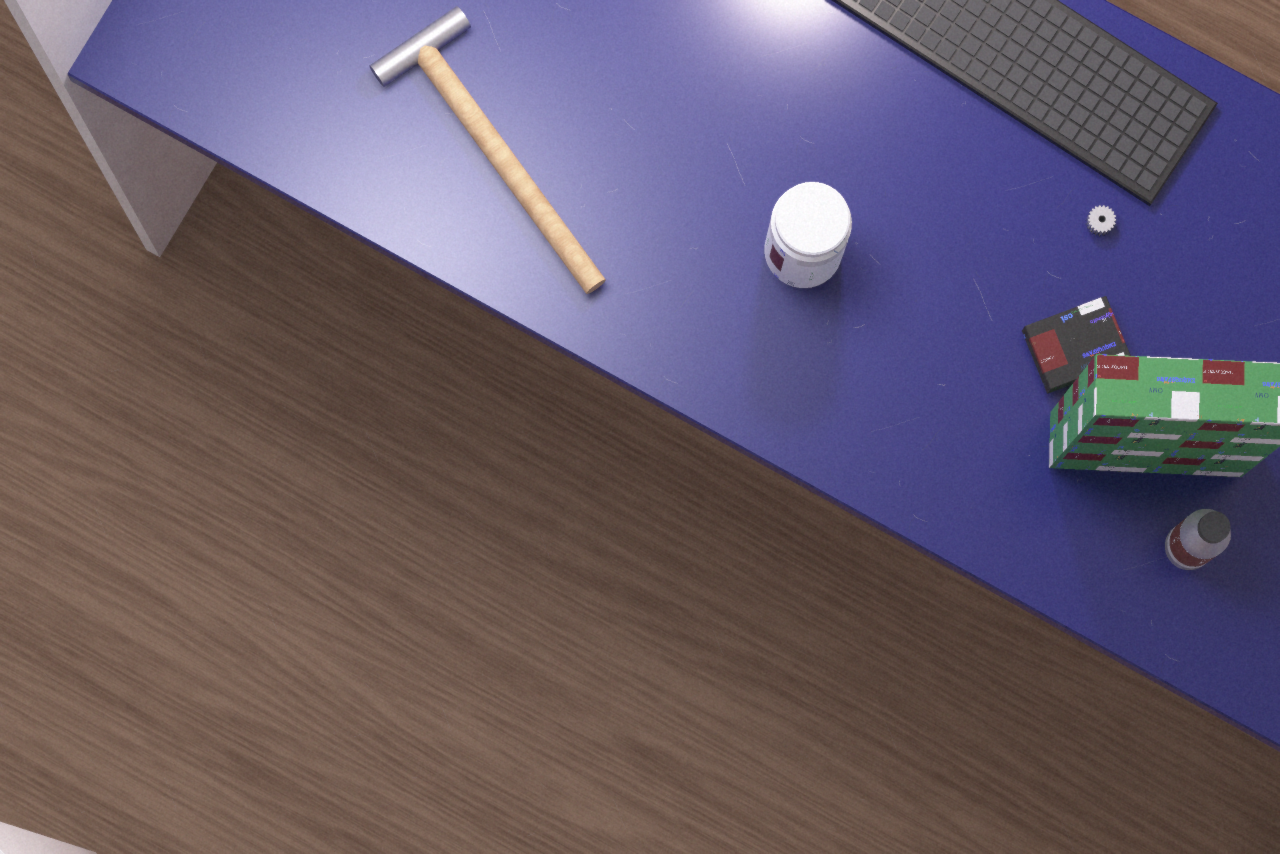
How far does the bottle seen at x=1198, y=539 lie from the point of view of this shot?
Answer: 3.3 meters
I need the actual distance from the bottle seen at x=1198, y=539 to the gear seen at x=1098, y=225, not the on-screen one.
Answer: 0.4 meters
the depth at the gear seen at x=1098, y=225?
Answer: 3.4 meters
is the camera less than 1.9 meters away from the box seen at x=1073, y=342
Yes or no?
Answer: no
